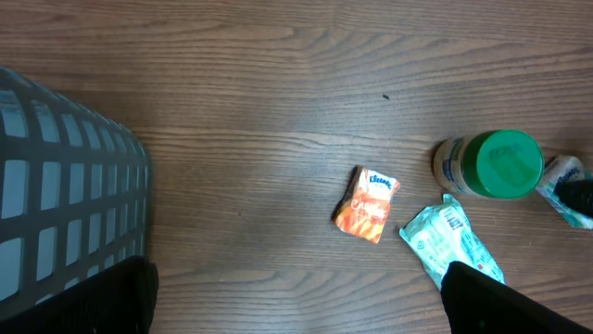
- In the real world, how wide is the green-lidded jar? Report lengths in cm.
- 6.1 cm.
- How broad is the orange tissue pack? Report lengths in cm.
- 5.1 cm.
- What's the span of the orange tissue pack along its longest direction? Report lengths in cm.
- 7.2 cm.
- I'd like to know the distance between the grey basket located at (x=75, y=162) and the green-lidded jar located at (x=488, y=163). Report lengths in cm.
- 33.0 cm.
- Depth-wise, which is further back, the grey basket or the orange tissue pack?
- The orange tissue pack.
